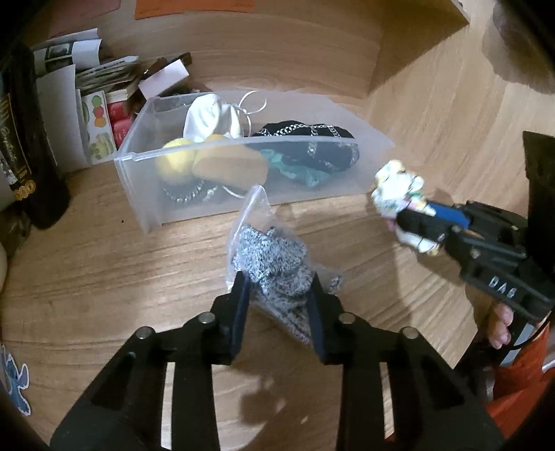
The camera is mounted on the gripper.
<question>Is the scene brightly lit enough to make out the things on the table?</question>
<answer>Yes, it's well lit</answer>
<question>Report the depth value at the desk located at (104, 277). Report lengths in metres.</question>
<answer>About 0.126m.</answer>
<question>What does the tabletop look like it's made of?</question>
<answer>Light-coloured wood</answer>
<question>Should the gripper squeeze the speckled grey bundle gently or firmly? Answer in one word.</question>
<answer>Gently</answer>
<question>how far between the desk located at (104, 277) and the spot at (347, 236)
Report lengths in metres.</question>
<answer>About 0.220m.</answer>
